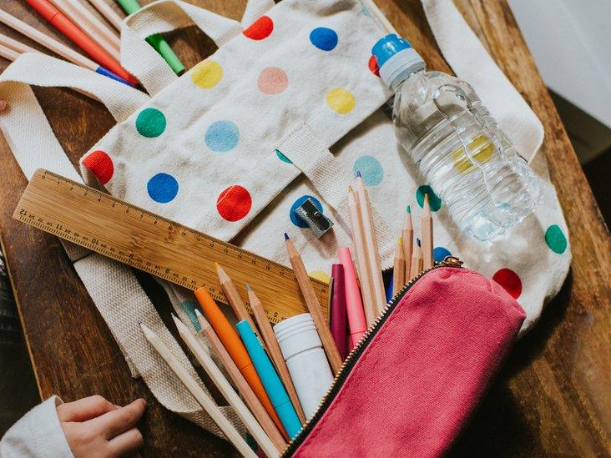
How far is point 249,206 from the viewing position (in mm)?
476

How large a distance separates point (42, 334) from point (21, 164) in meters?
0.16

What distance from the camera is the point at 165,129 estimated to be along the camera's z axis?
0.48 meters

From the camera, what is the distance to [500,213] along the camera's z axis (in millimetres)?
529

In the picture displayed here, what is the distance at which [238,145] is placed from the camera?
487 millimetres

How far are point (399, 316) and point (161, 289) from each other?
23 cm

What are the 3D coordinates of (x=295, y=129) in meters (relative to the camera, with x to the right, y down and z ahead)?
(-0.01, -0.10, 0.49)

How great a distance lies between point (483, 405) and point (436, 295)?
17cm

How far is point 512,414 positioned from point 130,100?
19.1 inches

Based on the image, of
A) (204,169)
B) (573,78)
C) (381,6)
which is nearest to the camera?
(204,169)

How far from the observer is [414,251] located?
470mm

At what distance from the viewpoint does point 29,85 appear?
0.49 metres

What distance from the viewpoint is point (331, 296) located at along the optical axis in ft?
1.51

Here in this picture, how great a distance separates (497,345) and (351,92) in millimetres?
279

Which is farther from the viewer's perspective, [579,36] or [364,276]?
[579,36]

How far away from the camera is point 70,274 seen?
0.48 m

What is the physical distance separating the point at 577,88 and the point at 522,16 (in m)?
0.14

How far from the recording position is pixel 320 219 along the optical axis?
478 millimetres

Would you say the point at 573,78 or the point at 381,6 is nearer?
the point at 381,6

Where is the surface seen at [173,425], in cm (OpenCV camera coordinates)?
(-13, 19, 47)

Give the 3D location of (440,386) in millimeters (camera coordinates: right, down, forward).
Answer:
(107, 125, 401)

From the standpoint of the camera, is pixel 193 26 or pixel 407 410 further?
pixel 193 26

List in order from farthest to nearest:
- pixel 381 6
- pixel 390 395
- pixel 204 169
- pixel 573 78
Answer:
1. pixel 573 78
2. pixel 381 6
3. pixel 204 169
4. pixel 390 395
